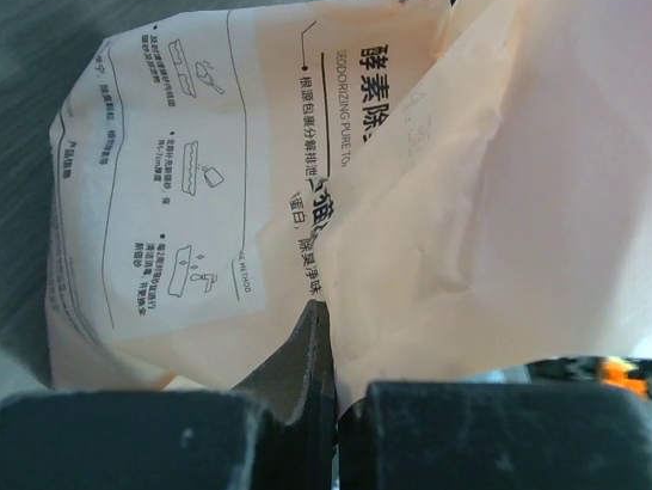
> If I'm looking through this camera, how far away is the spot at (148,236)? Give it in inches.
7.7in.
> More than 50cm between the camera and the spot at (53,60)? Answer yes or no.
No.
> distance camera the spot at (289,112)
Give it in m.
0.190m.
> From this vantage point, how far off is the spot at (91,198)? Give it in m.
0.199m.
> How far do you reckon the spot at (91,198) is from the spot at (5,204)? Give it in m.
0.067m.
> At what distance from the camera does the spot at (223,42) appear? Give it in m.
0.188m.
